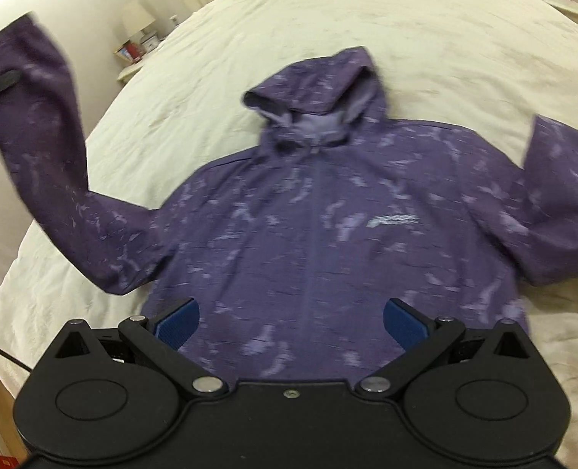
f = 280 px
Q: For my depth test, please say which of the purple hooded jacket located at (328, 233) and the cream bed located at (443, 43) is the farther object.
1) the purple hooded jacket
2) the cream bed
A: 2) the cream bed
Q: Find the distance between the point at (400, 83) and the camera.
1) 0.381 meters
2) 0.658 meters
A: 1) 0.381 meters
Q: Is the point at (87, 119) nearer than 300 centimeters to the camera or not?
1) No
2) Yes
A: 2) Yes
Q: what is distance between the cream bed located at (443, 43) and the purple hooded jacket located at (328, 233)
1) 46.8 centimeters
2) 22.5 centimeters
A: 1) 46.8 centimeters
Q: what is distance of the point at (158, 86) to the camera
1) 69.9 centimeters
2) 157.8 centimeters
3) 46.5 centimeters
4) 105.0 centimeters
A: 1) 69.9 centimeters
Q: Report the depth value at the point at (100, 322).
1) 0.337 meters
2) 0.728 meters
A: 1) 0.337 meters
